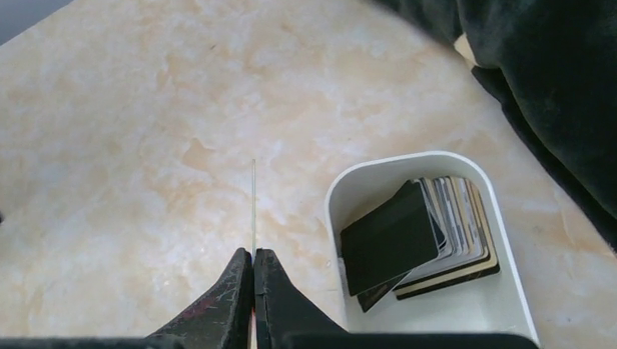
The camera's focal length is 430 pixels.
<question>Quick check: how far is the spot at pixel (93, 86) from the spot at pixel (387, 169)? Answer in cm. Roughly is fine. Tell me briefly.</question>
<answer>Best guess: 36 centimeters.</answer>
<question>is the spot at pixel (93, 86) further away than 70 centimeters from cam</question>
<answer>No.</answer>
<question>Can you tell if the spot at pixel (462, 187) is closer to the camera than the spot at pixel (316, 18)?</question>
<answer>Yes.</answer>
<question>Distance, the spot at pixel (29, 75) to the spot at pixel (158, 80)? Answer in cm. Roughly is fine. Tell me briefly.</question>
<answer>Close to 18 centimeters.</answer>
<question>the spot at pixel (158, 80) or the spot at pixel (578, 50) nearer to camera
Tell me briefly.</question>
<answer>The spot at pixel (578, 50) sits closer.</answer>
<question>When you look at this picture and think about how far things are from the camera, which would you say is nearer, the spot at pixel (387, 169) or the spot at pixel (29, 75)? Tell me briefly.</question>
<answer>The spot at pixel (387, 169).</answer>
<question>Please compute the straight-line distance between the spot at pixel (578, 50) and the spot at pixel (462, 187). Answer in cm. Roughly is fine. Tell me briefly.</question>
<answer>Close to 10 centimeters.</answer>
